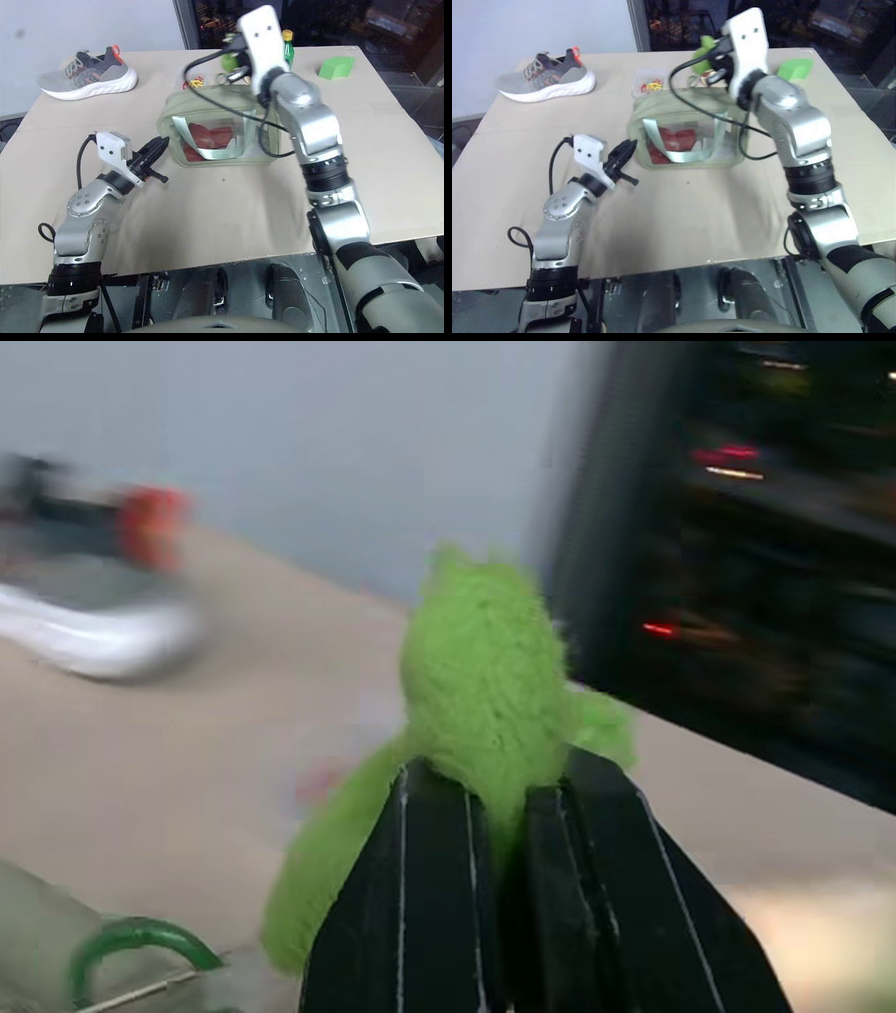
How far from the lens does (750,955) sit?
0.06 metres

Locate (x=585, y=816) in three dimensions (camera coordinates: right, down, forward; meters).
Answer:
(0.013, 0.013, 0.073)

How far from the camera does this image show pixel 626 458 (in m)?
0.79

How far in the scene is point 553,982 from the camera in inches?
2.41

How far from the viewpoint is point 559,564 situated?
786 mm

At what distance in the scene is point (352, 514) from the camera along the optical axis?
2.760ft

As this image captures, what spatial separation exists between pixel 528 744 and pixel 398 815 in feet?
0.05

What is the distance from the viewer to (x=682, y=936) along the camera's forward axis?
6.3 cm

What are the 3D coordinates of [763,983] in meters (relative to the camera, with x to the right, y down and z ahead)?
(0.024, 0.024, 0.062)

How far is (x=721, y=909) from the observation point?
0.217 feet

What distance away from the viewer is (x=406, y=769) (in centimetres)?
8.1

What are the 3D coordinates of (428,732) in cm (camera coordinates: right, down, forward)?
(-0.2, 0.6, 8.3)

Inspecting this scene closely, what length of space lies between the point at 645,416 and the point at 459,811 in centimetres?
79.1

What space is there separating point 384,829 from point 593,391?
2.487 feet

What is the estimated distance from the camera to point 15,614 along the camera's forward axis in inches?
19.40
